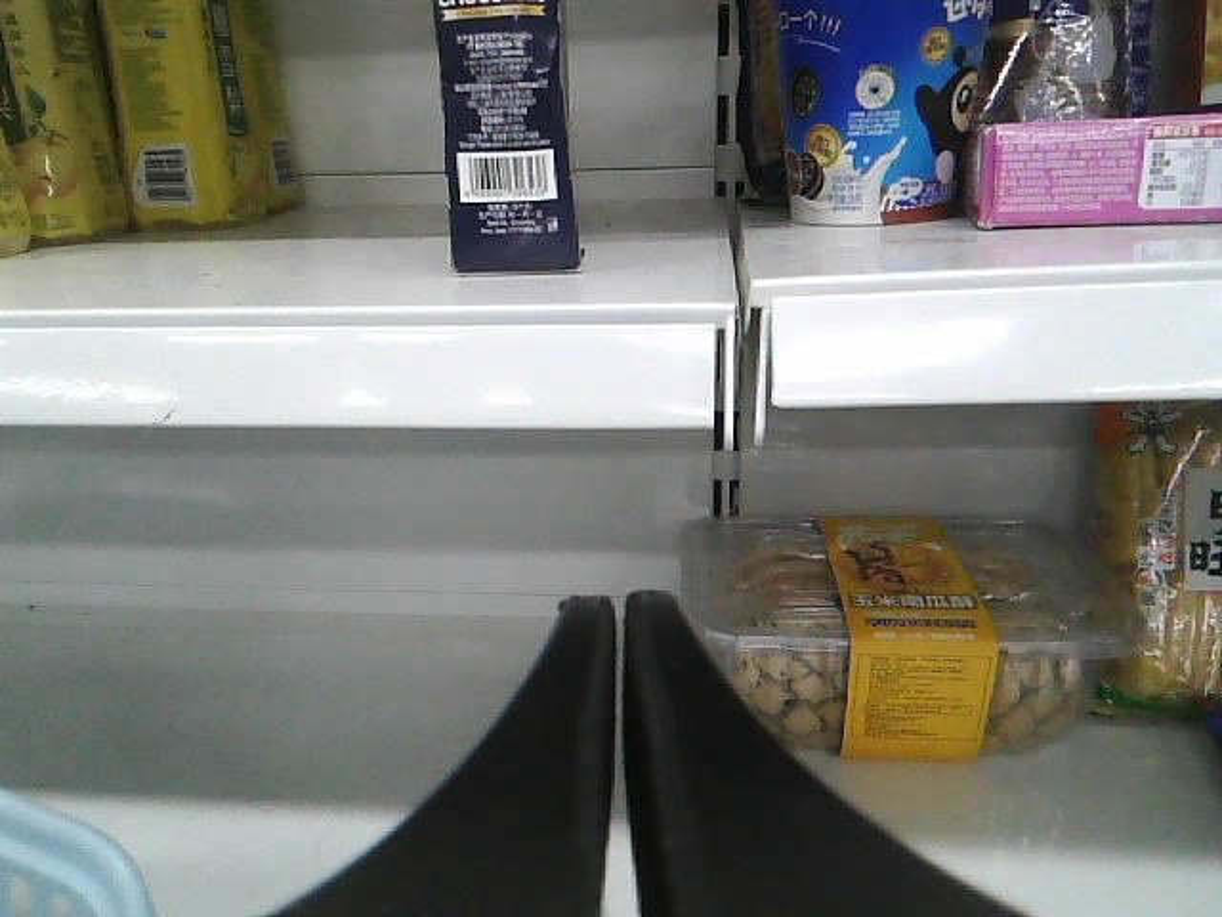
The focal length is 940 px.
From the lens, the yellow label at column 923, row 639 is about 47.2 centimetres away.
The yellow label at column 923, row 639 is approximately 7.2 centimetres in width.
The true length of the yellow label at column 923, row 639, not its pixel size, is 14.7 centimetres.
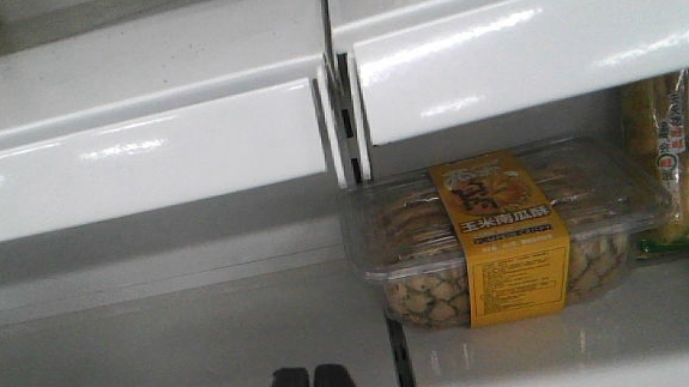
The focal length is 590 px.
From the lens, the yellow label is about 42.8 centimetres away.
